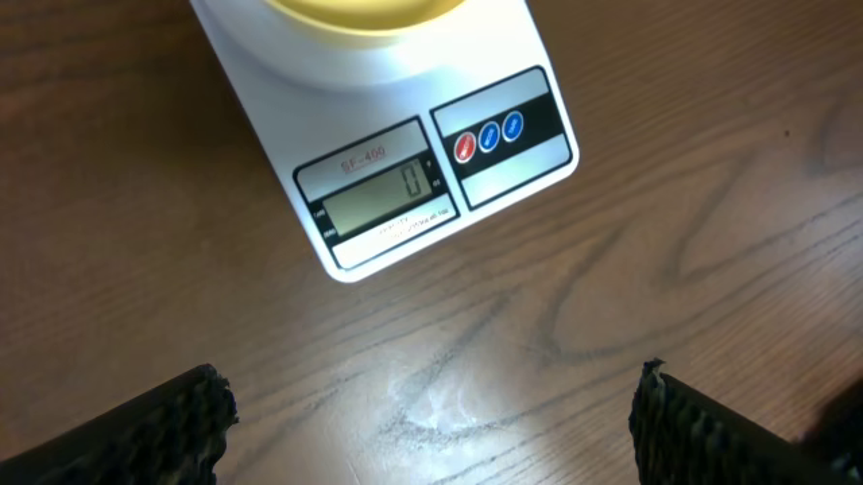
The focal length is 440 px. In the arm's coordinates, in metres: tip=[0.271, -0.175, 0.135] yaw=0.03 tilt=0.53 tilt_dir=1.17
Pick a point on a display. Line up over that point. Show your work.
Display: at (399, 187)
Spot straight below the gripper: (369, 310)
Gap right in the picture ≈ 0.013 m
Gap up in the picture ≈ 0.064 m
Picture right, in the arm's axes = (cos(yaw), sin(yaw)) = (cos(0.03), sin(0.03)) = (1.000, 0.030)
Picture up, in the arm's axes = (-sin(yaw), cos(yaw)) = (-0.030, 1.000)
Move = gap right × picture right + gap up × picture up = 0.013 × (1.000, 0.030) + 0.064 × (-0.030, 1.000) = (0.011, 0.064) m
Goal = tip + move = (0.271, -0.175) + (0.011, 0.064) = (0.282, -0.111) m
Length of the move = √(0.011² + 0.064²) = 0.065 m
Already lined up (within 0.02 m)? 0.065 ≥ 0.02, so no
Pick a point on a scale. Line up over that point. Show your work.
Scale: at (414, 128)
Spot straight below the gripper: (369, 310)
Gap right in the picture ≈ 0.019 m
Gap up in the picture ≈ 0.092 m
Picture right, in the arm's axes = (cos(yaw), sin(yaw)) = (cos(0.03), sin(0.03)) = (1.000, 0.030)
Picture up, in the arm's axes = (-sin(yaw), cos(yaw)) = (-0.030, 1.000)
Move = gap right × picture right + gap up × picture up = 0.019 × (1.000, 0.030) + 0.092 × (-0.030, 1.000) = (0.016, 0.093) m
Goal = tip + move = (0.271, -0.175) + (0.016, 0.093) = (0.287, -0.082) m
Length of the move = √(0.016² + 0.093²) = 0.094 m
Already lined up (within 0.02 m)? 0.094 ≥ 0.02, so no
